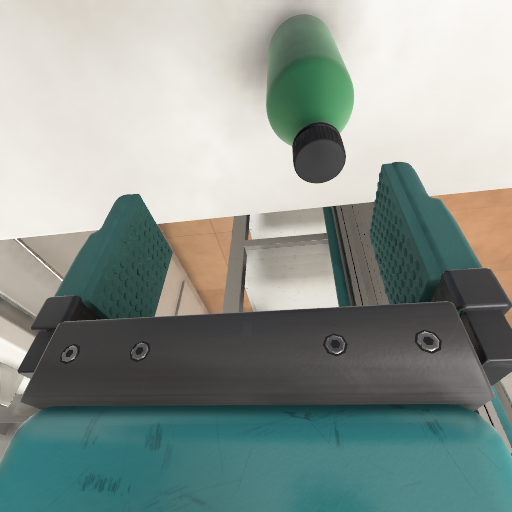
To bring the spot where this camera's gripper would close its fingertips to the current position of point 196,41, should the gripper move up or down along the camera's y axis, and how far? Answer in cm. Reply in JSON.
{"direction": "up", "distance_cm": 17.8}

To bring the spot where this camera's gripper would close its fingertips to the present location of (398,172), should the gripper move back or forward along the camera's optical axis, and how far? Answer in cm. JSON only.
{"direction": "back", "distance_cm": 2.7}

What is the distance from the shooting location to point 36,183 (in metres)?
0.402

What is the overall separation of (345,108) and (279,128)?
0.042 meters

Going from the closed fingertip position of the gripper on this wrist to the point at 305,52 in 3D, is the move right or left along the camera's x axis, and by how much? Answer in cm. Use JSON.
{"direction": "right", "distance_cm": 2.9}

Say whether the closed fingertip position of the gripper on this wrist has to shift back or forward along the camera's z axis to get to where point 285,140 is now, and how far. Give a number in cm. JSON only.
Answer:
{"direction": "forward", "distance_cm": 7.3}

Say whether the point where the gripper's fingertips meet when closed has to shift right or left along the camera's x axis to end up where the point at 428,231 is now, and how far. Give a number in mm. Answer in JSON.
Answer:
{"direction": "right", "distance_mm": 47}

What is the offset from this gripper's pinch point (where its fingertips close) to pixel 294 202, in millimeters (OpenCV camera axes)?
(51, -56, 281)

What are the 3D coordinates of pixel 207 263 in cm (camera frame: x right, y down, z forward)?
(-30.8, 4.8, 189.5)

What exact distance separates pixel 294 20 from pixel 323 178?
166 mm

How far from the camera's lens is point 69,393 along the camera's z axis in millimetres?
64

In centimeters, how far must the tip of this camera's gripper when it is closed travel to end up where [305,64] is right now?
11.4

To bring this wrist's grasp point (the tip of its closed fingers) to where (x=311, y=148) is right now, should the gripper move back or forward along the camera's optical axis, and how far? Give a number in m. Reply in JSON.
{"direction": "forward", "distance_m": 0.024}

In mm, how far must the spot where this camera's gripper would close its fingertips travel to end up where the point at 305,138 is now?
56

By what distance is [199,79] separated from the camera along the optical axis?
0.973 ft

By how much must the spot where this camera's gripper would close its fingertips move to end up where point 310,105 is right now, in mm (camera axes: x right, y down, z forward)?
(30, -69, 43)

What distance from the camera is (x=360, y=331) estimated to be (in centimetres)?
6.2

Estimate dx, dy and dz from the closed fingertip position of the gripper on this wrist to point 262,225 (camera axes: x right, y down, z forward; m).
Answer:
(0.022, -0.092, 0.949)

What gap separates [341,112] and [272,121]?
1.84 inches

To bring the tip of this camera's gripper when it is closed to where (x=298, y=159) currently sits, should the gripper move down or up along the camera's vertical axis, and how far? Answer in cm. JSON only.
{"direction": "up", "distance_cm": 3.4}
